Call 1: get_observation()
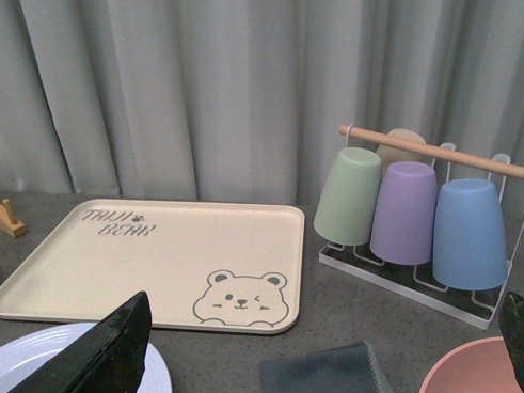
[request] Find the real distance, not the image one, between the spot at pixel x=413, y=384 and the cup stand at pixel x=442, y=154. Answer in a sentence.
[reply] The estimated distance from the cup stand at pixel x=442, y=154 to the spot at pixel x=413, y=384 is 25.4 centimeters.
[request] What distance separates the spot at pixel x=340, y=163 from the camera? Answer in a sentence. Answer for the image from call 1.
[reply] The z-distance from the camera to the spot at pixel x=340, y=163 is 51.3 centimeters.
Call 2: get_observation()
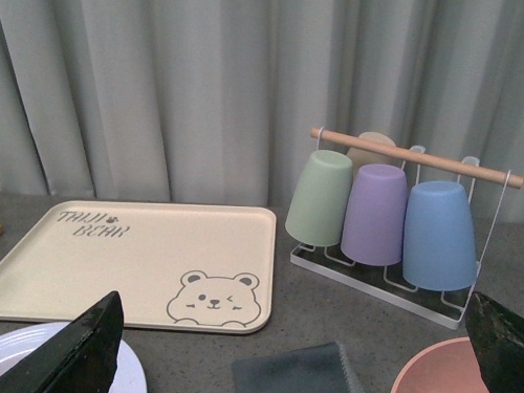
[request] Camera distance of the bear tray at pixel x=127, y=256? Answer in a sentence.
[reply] Seen from the camera, the bear tray at pixel x=127, y=256 lies at a depth of 60.8 centimeters.
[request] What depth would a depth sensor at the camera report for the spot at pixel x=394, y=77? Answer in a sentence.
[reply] The picture puts the spot at pixel x=394, y=77 at a depth of 64.1 centimeters.
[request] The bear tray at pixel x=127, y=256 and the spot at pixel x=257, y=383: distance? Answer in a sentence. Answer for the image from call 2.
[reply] The actual distance between the bear tray at pixel x=127, y=256 and the spot at pixel x=257, y=383 is close to 29.5 centimeters.
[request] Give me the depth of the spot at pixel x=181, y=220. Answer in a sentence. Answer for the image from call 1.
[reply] Seen from the camera, the spot at pixel x=181, y=220 lies at a depth of 70.4 centimeters.
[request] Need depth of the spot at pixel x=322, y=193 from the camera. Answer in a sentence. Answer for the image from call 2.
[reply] The spot at pixel x=322, y=193 has a depth from the camera of 51.4 centimeters.
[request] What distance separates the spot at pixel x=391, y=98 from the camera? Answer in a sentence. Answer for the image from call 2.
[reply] The spot at pixel x=391, y=98 is at a depth of 65.6 centimeters.
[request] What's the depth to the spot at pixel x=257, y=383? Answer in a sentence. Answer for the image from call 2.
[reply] Relative to the camera, the spot at pixel x=257, y=383 sits at a depth of 40.9 centimeters.
